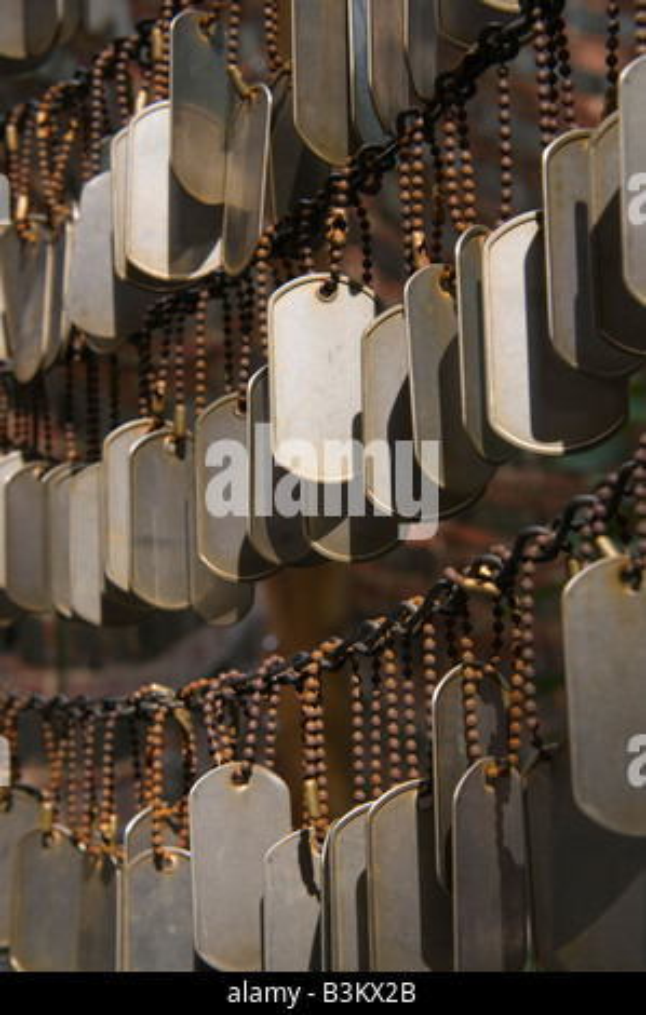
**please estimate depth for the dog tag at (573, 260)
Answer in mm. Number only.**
457

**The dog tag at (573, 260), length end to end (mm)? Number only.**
50

